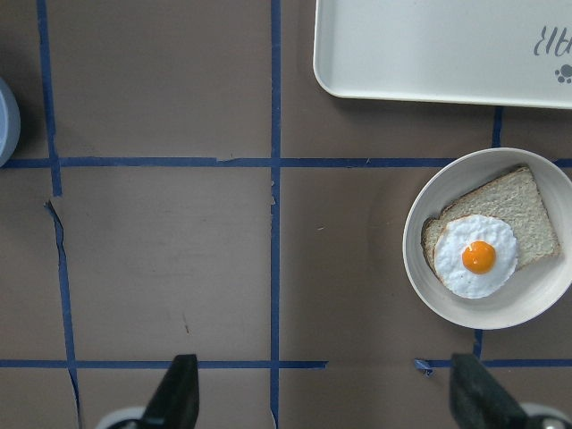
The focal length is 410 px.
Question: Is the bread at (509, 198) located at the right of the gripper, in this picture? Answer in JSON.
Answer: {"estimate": true}

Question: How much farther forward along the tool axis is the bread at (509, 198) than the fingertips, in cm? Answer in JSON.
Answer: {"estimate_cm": 29.2}

